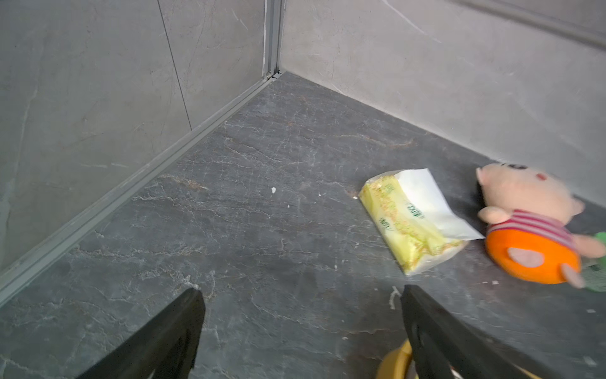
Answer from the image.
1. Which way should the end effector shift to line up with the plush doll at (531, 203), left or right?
Right
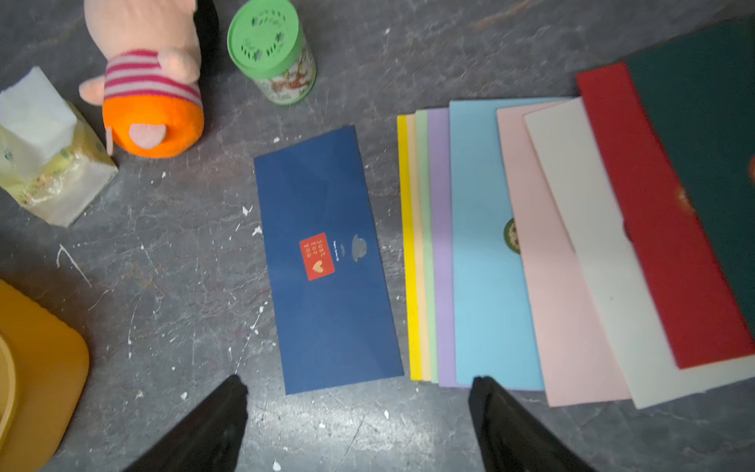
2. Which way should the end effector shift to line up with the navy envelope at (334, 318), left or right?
Left
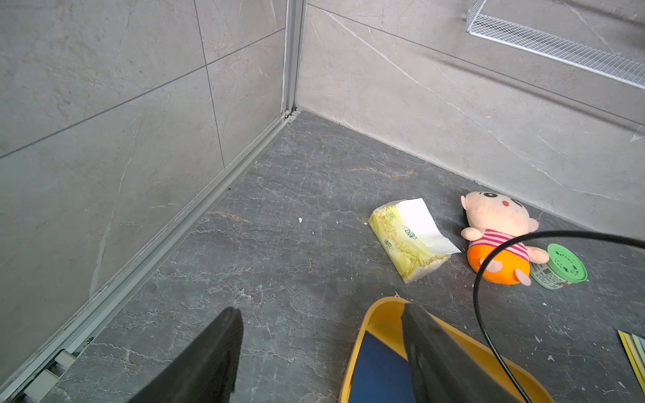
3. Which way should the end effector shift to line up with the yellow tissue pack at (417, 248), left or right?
Right
